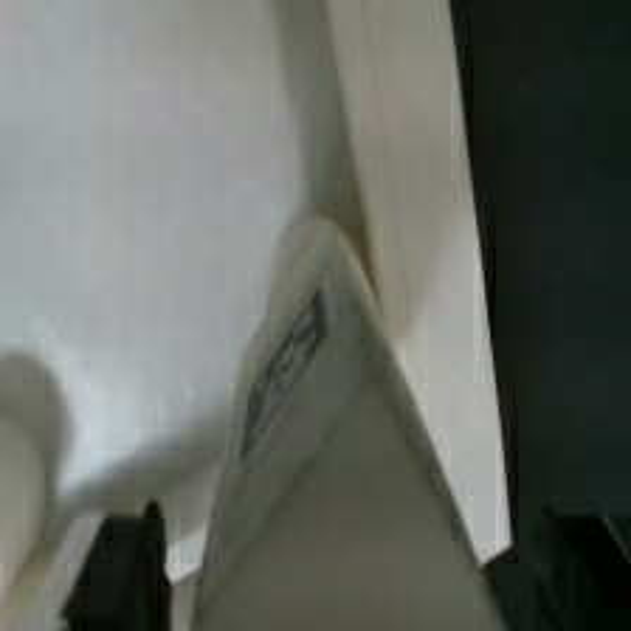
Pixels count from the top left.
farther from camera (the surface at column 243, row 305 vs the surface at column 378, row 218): the surface at column 243, row 305
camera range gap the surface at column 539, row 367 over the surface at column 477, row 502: 2.4 cm
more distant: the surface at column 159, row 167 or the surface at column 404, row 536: the surface at column 159, row 167
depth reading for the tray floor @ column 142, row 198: 13.8 cm
